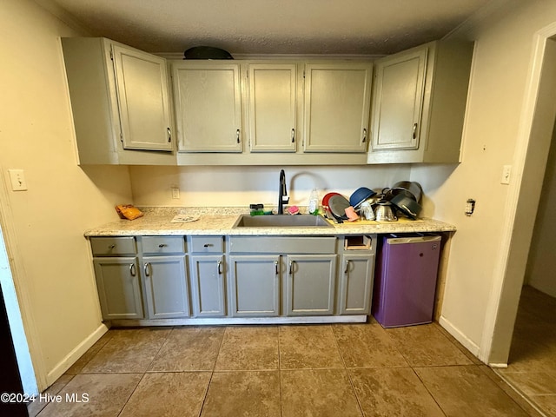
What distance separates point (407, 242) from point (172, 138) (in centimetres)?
208

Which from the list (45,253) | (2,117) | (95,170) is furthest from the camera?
(95,170)

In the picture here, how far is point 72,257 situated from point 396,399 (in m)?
2.29

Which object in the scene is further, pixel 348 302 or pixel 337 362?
pixel 348 302

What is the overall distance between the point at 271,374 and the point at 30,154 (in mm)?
1997

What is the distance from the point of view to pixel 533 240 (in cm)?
243

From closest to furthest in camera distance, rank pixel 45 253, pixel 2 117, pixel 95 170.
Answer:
pixel 2 117 → pixel 45 253 → pixel 95 170

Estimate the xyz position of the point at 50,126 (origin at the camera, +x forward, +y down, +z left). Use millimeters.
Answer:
(1459, -529, 1463)

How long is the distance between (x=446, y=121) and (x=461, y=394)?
1.80m

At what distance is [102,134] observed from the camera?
1.63 meters

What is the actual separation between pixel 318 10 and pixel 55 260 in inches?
93.4

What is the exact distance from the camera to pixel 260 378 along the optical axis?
4.79ft

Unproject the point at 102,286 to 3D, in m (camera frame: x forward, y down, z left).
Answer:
(1.78, 0.61, 1.38)

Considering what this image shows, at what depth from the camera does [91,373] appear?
1.50 m

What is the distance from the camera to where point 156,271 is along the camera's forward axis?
1792 mm

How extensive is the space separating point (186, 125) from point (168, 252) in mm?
1043

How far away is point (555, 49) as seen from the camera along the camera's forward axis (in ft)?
3.96

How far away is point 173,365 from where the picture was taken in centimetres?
156

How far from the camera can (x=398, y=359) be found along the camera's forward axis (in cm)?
160

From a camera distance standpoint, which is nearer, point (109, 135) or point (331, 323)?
point (109, 135)

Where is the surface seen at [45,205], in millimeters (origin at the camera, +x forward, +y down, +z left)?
(1411, -19, 1447)

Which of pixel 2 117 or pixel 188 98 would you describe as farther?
pixel 188 98

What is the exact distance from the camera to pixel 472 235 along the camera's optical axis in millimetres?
1643
